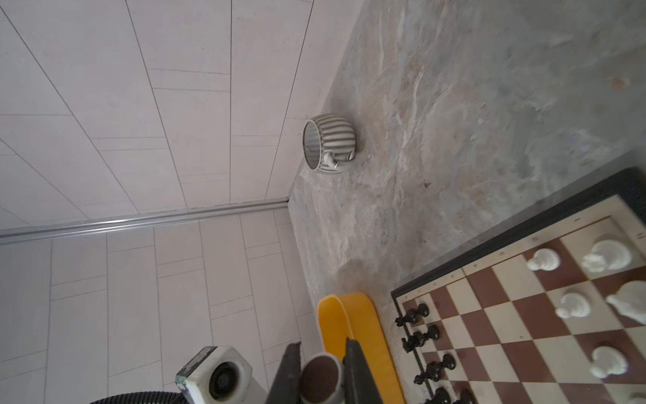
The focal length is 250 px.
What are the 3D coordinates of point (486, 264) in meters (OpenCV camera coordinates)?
(0.159, 0.057, 0.243)

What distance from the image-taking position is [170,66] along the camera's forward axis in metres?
0.431

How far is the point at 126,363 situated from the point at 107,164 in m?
0.481

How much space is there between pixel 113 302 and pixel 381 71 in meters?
0.859

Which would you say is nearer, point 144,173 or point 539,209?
point 539,209

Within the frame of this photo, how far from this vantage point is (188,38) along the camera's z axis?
1.324 feet

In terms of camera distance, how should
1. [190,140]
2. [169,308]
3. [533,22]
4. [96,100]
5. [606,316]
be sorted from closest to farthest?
[606,316] → [533,22] → [96,100] → [190,140] → [169,308]

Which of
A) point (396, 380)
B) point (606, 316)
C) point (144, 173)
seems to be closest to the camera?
point (606, 316)

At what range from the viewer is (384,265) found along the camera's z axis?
0.423 meters

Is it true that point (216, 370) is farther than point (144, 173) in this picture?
No

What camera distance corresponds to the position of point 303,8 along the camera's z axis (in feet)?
1.352

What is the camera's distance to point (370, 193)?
1.442 feet

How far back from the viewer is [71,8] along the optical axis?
0.336 m

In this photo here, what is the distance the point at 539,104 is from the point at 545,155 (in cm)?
3.9

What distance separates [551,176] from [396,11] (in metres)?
0.270

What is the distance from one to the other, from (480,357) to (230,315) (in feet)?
2.312

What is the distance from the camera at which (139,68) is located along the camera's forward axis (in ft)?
1.379

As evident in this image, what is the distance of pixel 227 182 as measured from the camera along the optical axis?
77.1cm

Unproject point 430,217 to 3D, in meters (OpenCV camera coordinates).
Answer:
(0.138, 0.019, 0.324)

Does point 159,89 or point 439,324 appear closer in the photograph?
point 439,324

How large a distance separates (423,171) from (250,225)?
70.6 centimetres

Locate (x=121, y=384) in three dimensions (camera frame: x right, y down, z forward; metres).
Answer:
(-0.515, 0.435, 0.632)

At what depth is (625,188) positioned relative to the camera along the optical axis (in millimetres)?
159
